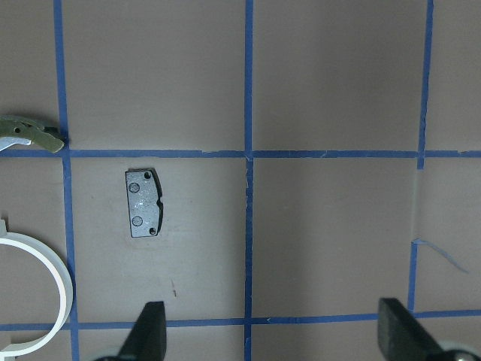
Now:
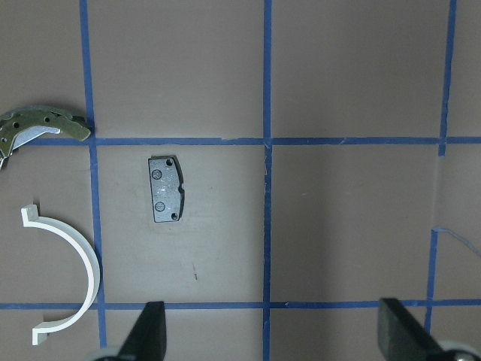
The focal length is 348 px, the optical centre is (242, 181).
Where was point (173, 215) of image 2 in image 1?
[152, 230]
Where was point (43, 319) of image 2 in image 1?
[11, 341]
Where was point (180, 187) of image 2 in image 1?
[159, 201]
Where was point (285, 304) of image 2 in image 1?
[267, 319]
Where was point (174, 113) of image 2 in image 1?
[153, 124]
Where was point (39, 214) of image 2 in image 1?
[7, 230]
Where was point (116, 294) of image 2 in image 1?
[91, 313]
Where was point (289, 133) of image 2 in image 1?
[271, 146]
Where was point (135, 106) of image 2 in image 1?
[112, 117]
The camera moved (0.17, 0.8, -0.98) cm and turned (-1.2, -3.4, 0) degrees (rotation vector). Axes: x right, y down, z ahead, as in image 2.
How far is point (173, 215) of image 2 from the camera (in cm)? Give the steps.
Match in image 1: (152, 230)
Lens distortion: small
Corrected for the turn = (152, 230) rotated by (1.2, 3.4, 0) degrees = (174, 222)
Disparity in y = 222 - 215 = 7 px, too small to triangulate
Estimated depth ~ 48.5 cm
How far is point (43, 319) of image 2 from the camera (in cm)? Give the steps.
Match in image 1: (11, 341)
Lens distortion: small
Corrected for the turn = (11, 341) rotated by (1.2, 3.4, 0) degrees = (42, 327)
Disparity in y = 327 - 319 = 8 px, too small to triangulate
Estimated depth ~ 51.1 cm
